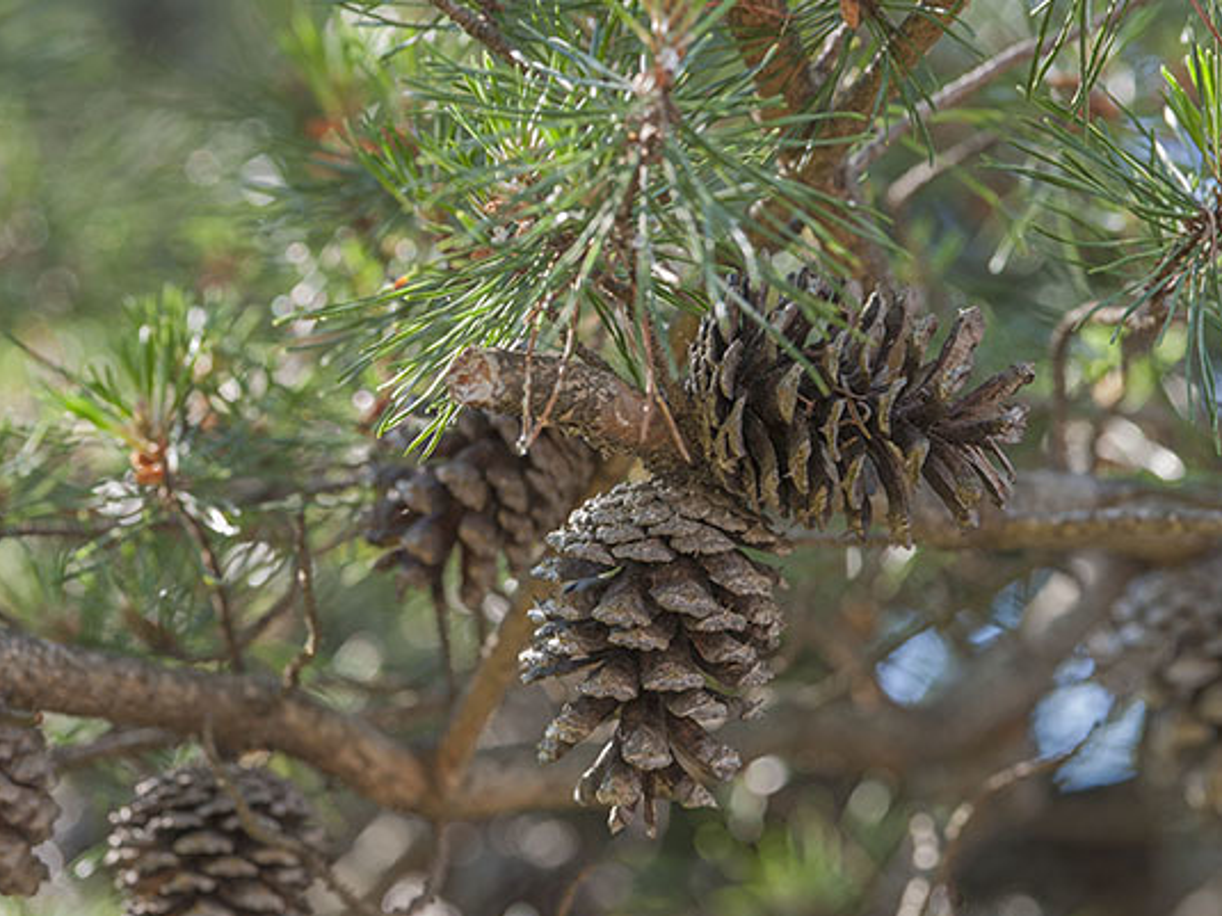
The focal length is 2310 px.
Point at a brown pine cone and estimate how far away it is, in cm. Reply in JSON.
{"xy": [656, 638], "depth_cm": 34.6}
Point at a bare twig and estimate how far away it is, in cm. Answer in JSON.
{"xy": [325, 860], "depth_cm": 42.2}
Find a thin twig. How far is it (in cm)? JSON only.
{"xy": [487, 684], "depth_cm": 41.3}
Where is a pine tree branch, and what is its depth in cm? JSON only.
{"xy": [133, 695], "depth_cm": 41.1}
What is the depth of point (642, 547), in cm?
34.7
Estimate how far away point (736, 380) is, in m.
0.344
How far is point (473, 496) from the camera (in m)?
0.402
